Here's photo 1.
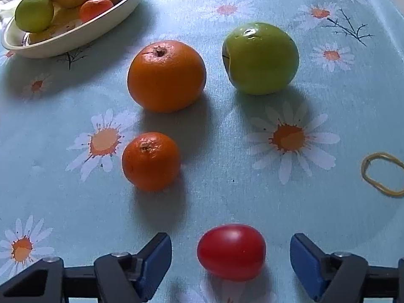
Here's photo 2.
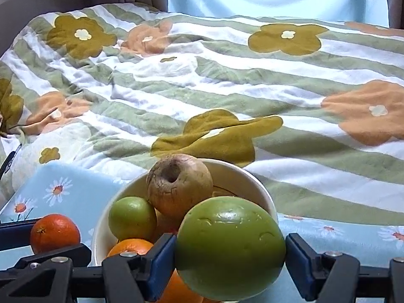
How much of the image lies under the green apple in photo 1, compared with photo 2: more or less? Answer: more
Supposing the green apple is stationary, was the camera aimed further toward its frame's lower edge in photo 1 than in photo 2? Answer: yes
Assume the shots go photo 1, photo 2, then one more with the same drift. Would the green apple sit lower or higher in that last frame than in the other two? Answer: lower
